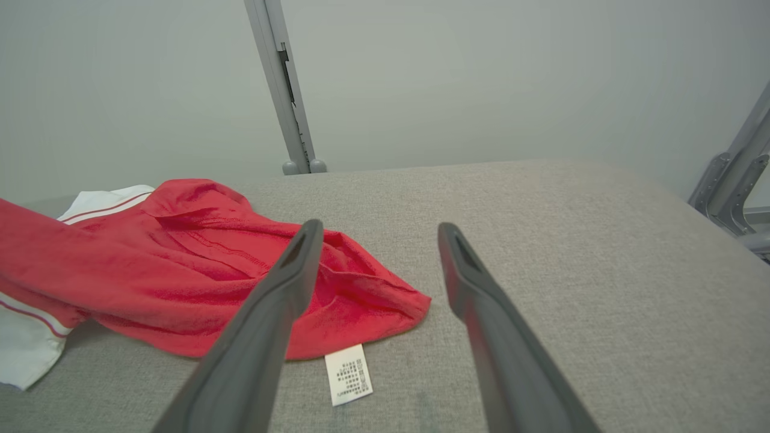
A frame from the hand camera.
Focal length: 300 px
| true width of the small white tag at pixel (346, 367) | 1.0 in |
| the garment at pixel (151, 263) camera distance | 8.7 in |
